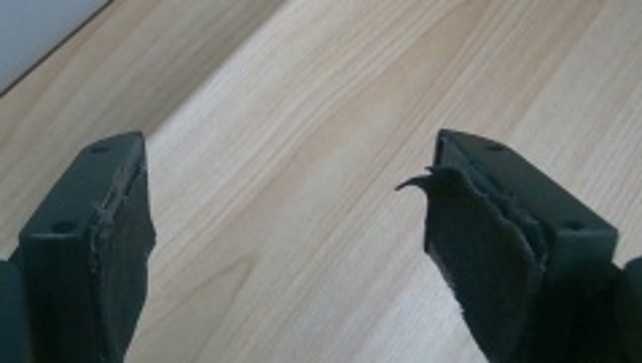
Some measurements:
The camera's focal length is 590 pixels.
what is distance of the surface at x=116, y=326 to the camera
8.1 centimeters
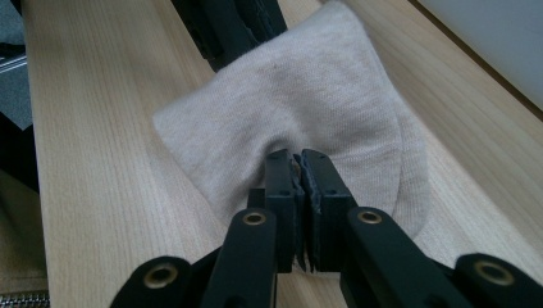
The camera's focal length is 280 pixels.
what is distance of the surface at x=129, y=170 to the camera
13.1 centimeters
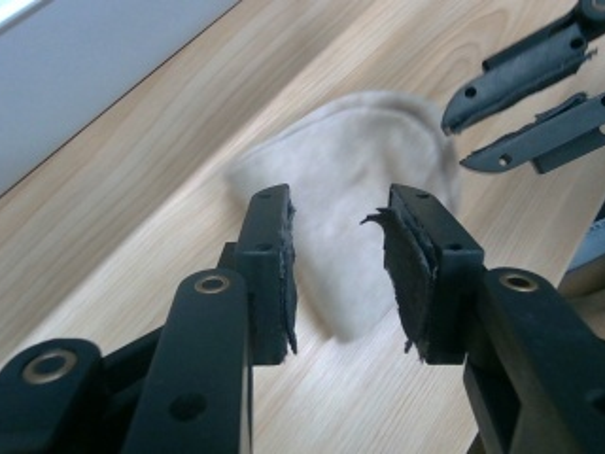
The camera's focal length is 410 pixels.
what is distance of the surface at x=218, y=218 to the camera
17.8 centimeters
